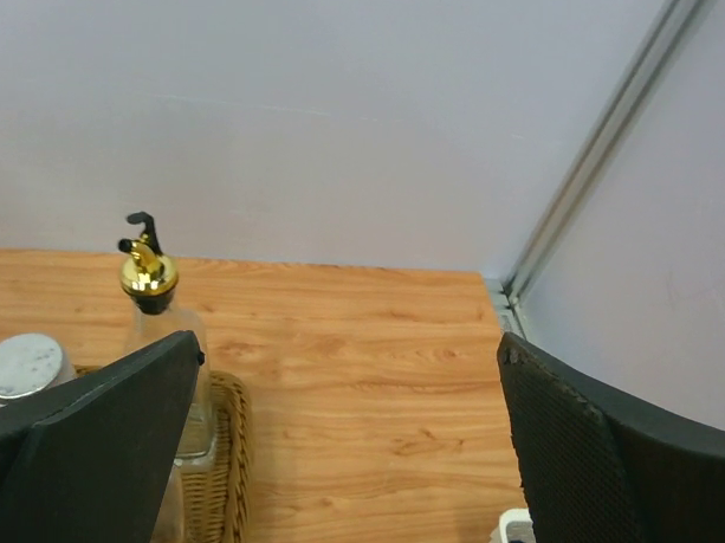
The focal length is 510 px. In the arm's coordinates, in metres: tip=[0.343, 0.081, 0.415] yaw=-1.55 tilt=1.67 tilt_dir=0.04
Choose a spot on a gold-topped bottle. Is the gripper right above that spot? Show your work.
Gold-topped bottle: at (149, 277)
Spot straight below the gripper: below the picture
Error right in the picture ≈ -0.108 m
Error up in the picture ≈ 0.133 m
Picture right, in the arm's axes = (cos(yaw), sin(yaw)) = (cos(-1.55), sin(-1.55)) = (0.021, -1.000)
Picture up, in the arm's axes = (-sin(yaw), cos(yaw)) = (1.000, 0.021)
Move = error right × picture right + error up × picture up = -0.108 × (0.021, -1.000) + 0.133 × (1.000, 0.021) = (0.131, 0.111) m
Target = tip + move = (0.343, 0.081) + (0.131, 0.111) = (0.474, 0.192) m
Distance to move = √(0.131² + 0.111²) = 0.172 m
Lined up (within 0.02 m)? 0.172 ≥ 0.02, so no
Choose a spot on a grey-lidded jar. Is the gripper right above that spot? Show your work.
Grey-lidded jar: at (24, 366)
Spot straight below the gripper: below the picture
Error right in the picture ≈ -0.213 m
Error up in the picture ≈ 0.132 m
Picture right, in the arm's axes = (cos(yaw), sin(yaw)) = (cos(-1.55), sin(-1.55)) = (0.021, -1.000)
Picture up, in the arm's axes = (-sin(yaw), cos(yaw)) = (1.000, 0.021)
Move = error right × picture right + error up × picture up = -0.213 × (0.021, -1.000) + 0.132 × (1.000, 0.021) = (0.128, 0.216) m
Target = tip + move = (0.343, 0.081) + (0.128, 0.216) = (0.471, 0.297) m
Distance to move = √(0.128² + 0.216²) = 0.251 m
Lined up (within 0.02 m)? 0.251 ≥ 0.02, so no
